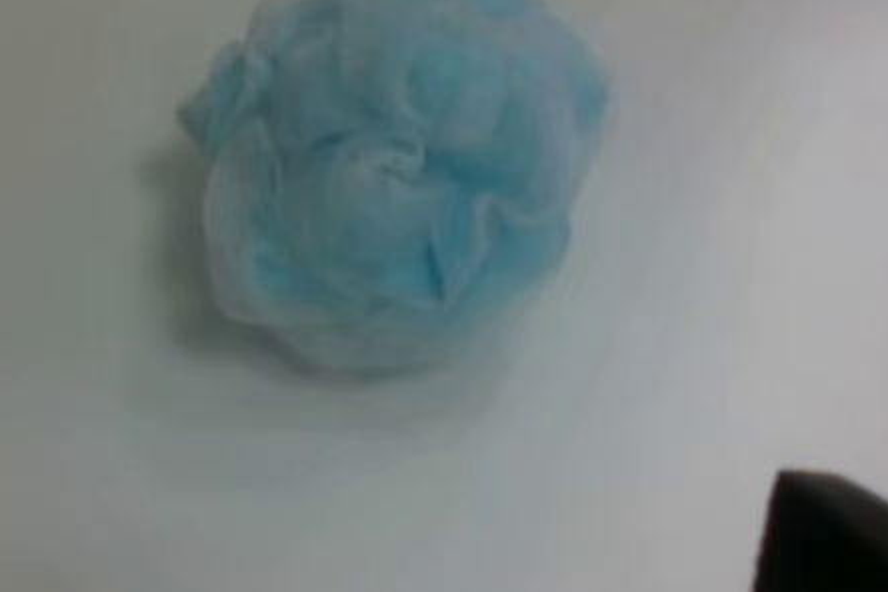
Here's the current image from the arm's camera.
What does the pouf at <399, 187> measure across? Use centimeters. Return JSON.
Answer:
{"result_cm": 13.2}
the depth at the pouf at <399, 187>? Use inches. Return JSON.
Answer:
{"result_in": 13.0}
